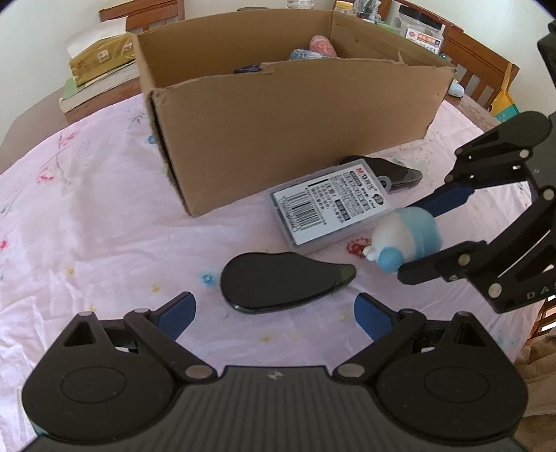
Kindly provide the distance between the point at (487, 169) and the point at (375, 171). [inches] Round it. Tell me briefly.
Just about 4 inches.
Quick one: depth of the point at (283, 65), in inches? Round it. Tell me briefly.
The point at (283, 65) sits about 5 inches away.
Depth estimate for the point at (487, 169), please. [inches] Round it. Tell me briefly.
Maybe 5 inches.
Guess how far the point at (215, 314) is from the lens. [inches] Round it. Tell me briefly.
It's roughly 6 inches from the lens.
Say which is more distant from the camera: the point at (375, 171) or the point at (379, 361). Tell me briefly.
My answer is the point at (375, 171).
Distance of the point at (198, 294) from the lens, in inches? Round it. Tell me briefly.
The depth is 6 inches.
